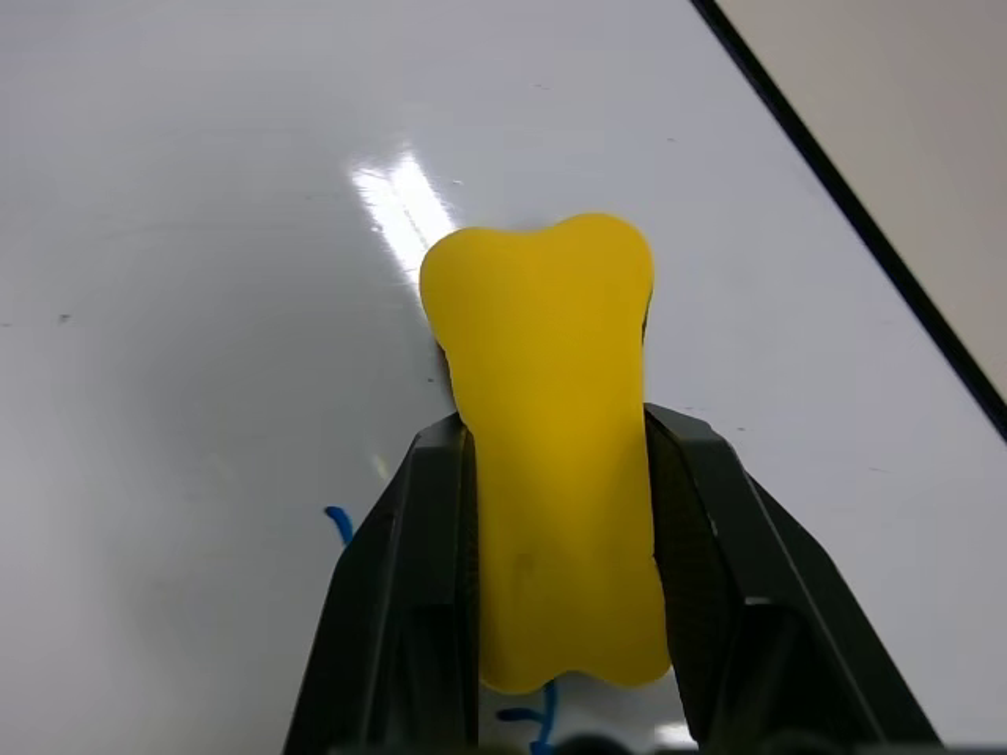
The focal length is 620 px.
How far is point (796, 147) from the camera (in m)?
0.140
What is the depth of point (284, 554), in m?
0.112
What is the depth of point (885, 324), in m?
0.130
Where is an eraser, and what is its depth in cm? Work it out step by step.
Pixel: (551, 458)
Edges: (533, 232), (563, 673)
Span in the image = √((563 − 533)² + (673 − 232)²) = 442 px
Physical span ≈ 6.5 cm
Distance from the camera = focal length × physical span / span in the image = 620 × 6.5 / 442 = 9.1 cm
